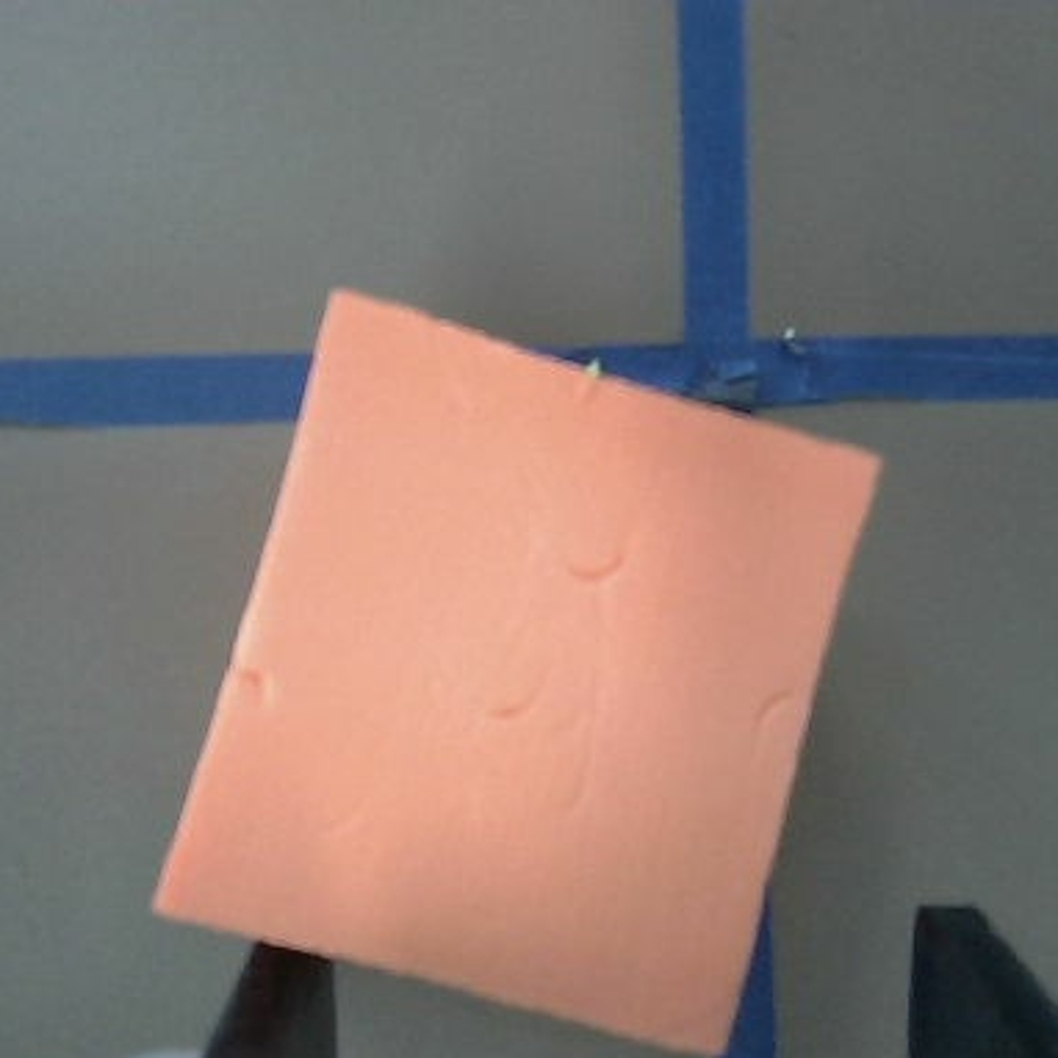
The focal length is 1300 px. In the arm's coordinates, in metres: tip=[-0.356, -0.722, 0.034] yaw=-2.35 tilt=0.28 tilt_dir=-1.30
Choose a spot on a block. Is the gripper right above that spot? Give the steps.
Block: at (497, 763)
Where the gripper would land: (622, 973)
Gap right in the picture ≈ -0.018 m
Gap up in the picture ≈ 0.027 m
Picture right, in the arm's axes = (cos(yaw), sin(yaw)) = (cos(-2.35), sin(-2.35)) = (-0.703, -0.711)
Picture up, in the arm's axes = (-sin(yaw), cos(yaw)) = (0.711, -0.703)
Move = gap right · picture right + gap up · picture up = -0.018 · (-0.703, -0.711) + 0.027 · (0.711, -0.703) = (0.032, -0.006) m
Goal = tip + move = (-0.356, -0.722) + (0.032, -0.006) = (-0.324, -0.728) m
Distance to move = √(0.032² + (-0.006)²) = 0.033 m
Lined up (within 0.02 m)? 0.033 ≥ 0.02, so no
